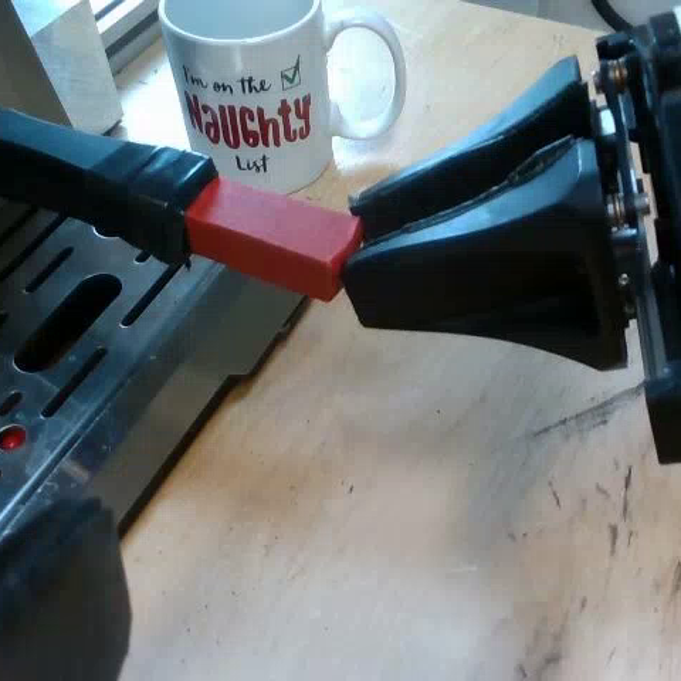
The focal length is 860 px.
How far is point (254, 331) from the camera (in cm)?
37.8
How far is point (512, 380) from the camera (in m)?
0.396
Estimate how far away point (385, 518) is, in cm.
35.1
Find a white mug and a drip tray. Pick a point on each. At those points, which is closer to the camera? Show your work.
White mug: at (246, 60), depth ≈ 41.7 cm
Drip tray: at (75, 353), depth ≈ 33.5 cm
Compare the depths: 33.5 < 41.7
Answer: drip tray
